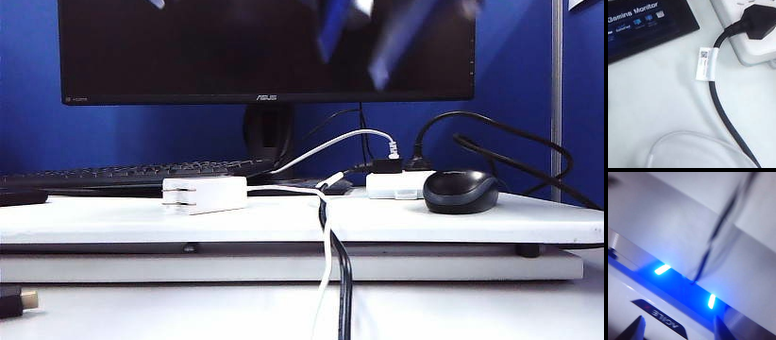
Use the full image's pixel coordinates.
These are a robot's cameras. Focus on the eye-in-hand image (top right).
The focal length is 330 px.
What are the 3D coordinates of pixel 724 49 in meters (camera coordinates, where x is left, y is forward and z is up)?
(-0.037, 0.389, 0.039)

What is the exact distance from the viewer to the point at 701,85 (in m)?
0.36

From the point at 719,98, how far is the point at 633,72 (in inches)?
3.79

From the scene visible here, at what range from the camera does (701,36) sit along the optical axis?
392mm

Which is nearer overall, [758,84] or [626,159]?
[626,159]

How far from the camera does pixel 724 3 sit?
386mm

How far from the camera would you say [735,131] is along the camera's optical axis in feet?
1.09

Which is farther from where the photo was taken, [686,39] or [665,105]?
[686,39]

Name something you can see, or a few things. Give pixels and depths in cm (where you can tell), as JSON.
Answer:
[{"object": "cable", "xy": [719, 139]}, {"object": "white power strip", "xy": [766, 0], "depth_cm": 39.5}]

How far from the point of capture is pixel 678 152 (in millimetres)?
322

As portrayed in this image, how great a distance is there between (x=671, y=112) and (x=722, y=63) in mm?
87

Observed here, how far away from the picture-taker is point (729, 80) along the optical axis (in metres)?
0.37

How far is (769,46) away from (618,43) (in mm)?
163

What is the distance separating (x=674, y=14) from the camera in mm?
390

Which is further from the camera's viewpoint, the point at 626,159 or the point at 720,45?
the point at 720,45

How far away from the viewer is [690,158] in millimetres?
322

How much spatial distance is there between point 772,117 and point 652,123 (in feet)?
0.42

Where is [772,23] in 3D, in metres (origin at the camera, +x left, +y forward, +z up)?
(-0.084, 0.359, 0.063)
